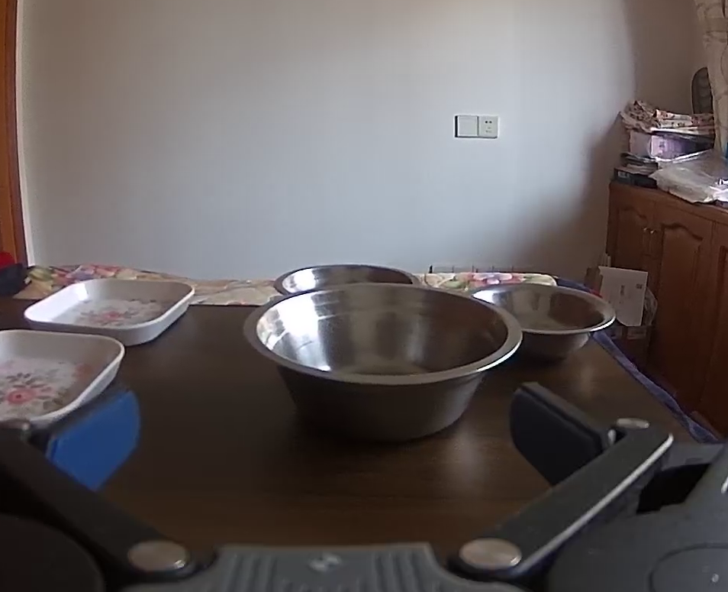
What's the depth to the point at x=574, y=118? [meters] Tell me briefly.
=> The point at x=574, y=118 lies at roughly 2.132 m from the camera.
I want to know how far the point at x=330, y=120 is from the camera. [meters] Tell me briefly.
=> Seen from the camera, the point at x=330, y=120 lies at a depth of 2.130 m.
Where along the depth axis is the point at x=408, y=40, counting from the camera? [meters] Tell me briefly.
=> From where the picture was taken, the point at x=408, y=40 is about 2.047 m away.
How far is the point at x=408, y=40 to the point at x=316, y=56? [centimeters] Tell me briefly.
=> The point at x=408, y=40 and the point at x=316, y=56 are 37.5 cm apart.
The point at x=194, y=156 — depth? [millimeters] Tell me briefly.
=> The distance between the lens and the point at x=194, y=156 is 2158 mm.
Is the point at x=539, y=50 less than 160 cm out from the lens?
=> no
